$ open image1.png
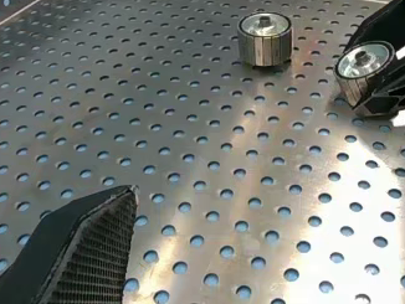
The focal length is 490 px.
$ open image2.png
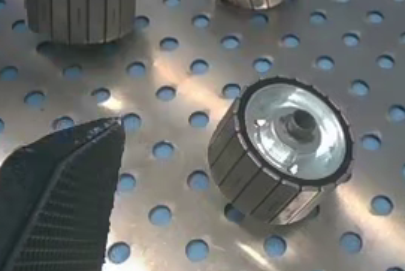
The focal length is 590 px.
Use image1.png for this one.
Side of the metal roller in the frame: right.
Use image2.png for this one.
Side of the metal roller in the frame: right.
